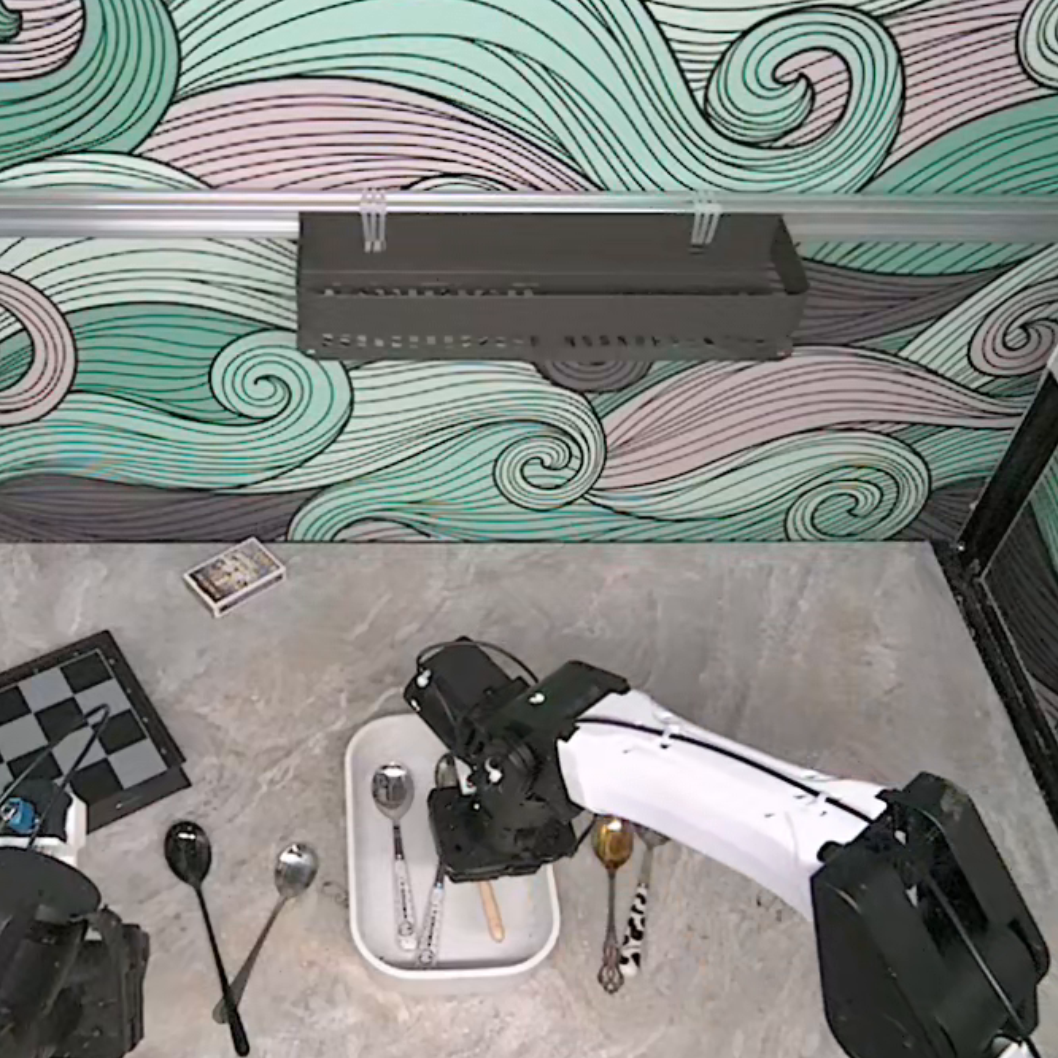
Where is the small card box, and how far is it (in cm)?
(229, 577), 119.1 cm
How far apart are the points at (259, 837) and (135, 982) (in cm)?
38.7
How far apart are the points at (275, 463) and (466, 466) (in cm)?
19.9
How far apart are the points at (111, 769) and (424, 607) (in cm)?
36.4
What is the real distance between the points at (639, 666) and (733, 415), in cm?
27.0
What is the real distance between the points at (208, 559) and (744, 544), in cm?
58.4
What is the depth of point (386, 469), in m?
1.212
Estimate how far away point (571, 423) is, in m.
1.172
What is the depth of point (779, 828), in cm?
56.1
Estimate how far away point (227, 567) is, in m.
1.204
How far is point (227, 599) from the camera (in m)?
1.174
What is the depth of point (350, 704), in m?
1.111
